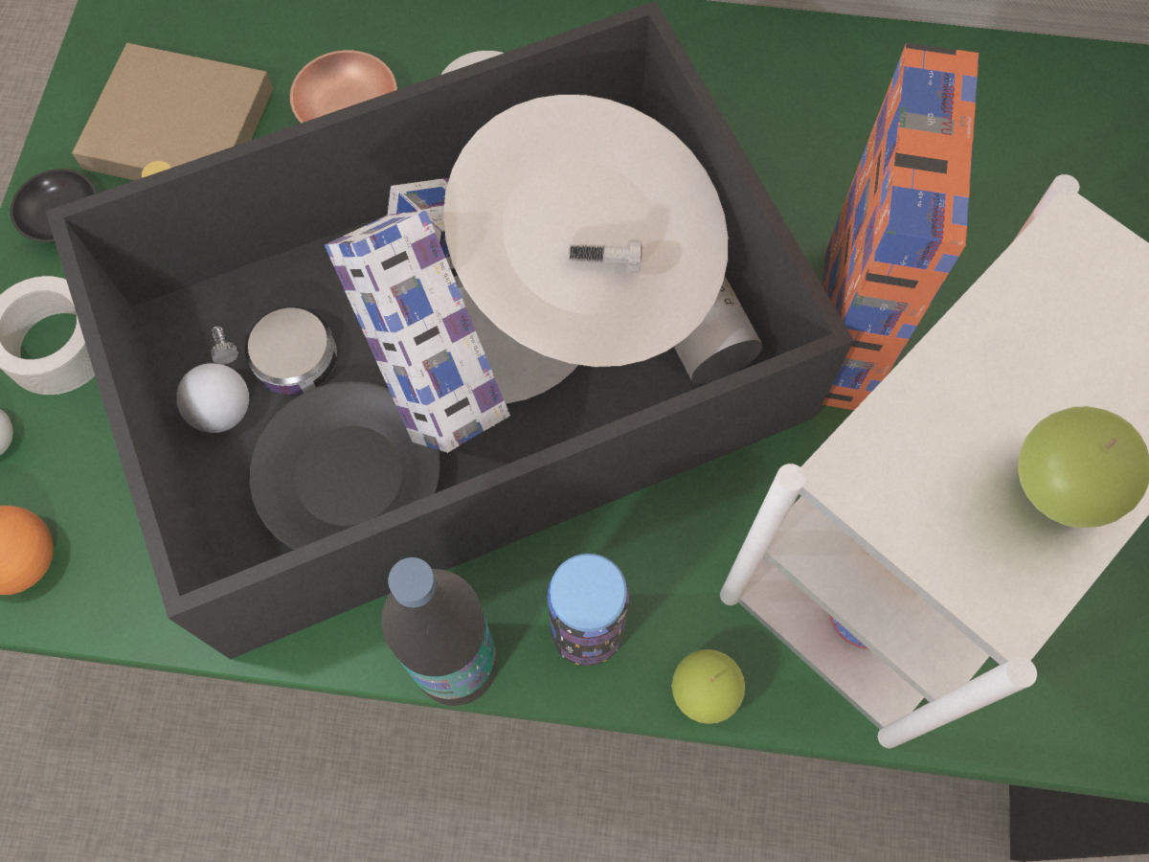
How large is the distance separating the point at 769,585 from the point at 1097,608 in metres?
0.30

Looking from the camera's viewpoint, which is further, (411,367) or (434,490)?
(434,490)

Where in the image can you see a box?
[169, 111]

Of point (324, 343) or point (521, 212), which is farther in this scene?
point (324, 343)

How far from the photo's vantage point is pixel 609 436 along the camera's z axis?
3.059 feet

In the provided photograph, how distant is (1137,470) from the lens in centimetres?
68.5

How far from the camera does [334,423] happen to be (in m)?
1.11

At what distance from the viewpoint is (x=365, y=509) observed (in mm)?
1081

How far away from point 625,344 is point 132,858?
1251 mm

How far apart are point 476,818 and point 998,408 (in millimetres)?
1240

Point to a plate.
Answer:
(337, 463)

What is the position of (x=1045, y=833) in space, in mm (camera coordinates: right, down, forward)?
(667, 571, 1612)

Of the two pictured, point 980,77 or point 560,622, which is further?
point 980,77

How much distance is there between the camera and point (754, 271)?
1.09 m

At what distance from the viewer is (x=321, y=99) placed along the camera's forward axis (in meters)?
1.26

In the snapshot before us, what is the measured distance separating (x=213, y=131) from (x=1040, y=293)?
855 mm

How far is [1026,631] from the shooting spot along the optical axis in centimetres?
71.5

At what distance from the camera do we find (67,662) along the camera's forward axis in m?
1.85

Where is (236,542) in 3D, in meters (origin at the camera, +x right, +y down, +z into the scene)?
(-0.318, 0.105, 1.073)
